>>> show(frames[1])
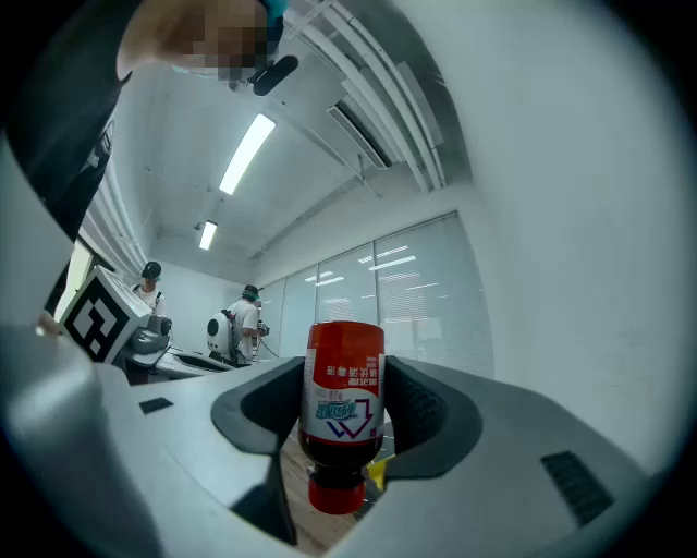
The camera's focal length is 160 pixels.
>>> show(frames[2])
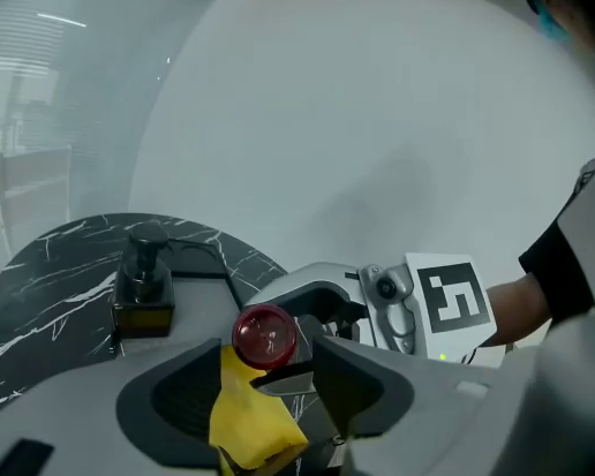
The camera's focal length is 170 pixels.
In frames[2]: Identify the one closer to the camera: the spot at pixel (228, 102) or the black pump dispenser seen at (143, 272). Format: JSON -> {"value": "black pump dispenser seen at (143, 272)"}
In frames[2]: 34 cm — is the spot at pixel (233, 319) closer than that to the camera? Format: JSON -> {"value": true}
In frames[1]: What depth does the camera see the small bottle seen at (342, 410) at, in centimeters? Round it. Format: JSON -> {"value_cm": 6}
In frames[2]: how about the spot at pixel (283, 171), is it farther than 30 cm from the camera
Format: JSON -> {"value": true}
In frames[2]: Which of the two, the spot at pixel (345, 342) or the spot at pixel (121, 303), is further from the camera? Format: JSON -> {"value": "spot at pixel (121, 303)"}
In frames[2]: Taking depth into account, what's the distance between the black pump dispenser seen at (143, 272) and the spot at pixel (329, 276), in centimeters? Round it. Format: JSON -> {"value_cm": 18}
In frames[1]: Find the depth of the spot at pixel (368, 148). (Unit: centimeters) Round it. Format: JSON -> {"value_cm": 147}
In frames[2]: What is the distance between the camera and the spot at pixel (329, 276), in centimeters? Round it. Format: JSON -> {"value_cm": 15}
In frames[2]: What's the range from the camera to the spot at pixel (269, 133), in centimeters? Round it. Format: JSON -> {"value_cm": 69}
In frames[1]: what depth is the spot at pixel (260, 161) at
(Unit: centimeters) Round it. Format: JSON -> {"value_cm": 201}
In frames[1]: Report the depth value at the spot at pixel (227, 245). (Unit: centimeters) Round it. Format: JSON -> {"value_cm": 394}
